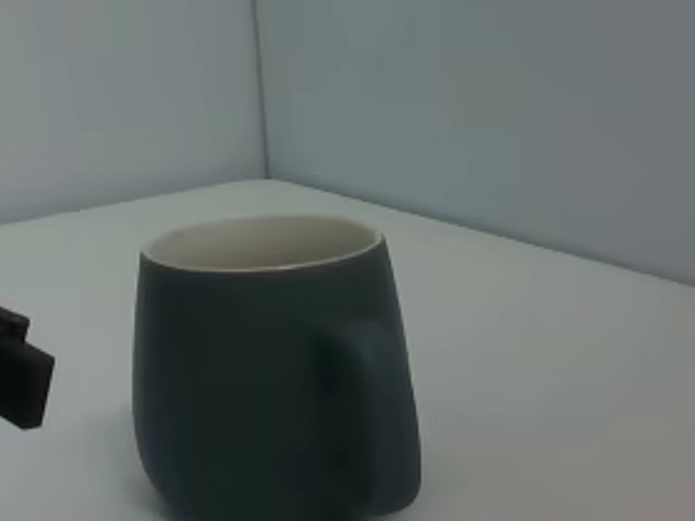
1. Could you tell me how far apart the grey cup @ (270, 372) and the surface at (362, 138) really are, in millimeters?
In the real scene, the grey cup @ (270, 372) and the surface at (362, 138) are separated by 485 millimeters, point to point.
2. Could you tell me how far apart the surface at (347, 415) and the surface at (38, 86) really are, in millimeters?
In the real scene, the surface at (347, 415) and the surface at (38, 86) are separated by 540 millimeters, point to point.
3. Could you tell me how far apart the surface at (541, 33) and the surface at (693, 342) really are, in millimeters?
In the real scene, the surface at (541, 33) and the surface at (693, 342) are separated by 202 millimeters, point to point.
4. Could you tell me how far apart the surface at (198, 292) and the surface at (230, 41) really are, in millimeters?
In the real scene, the surface at (198, 292) and the surface at (230, 41) are separated by 571 millimeters, point to point.
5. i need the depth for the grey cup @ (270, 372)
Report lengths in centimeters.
Measured from the camera, the grey cup @ (270, 372) is 46.9 centimeters away.
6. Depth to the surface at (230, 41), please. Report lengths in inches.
The distance between the lens and the surface at (230, 41) is 40.0 inches.
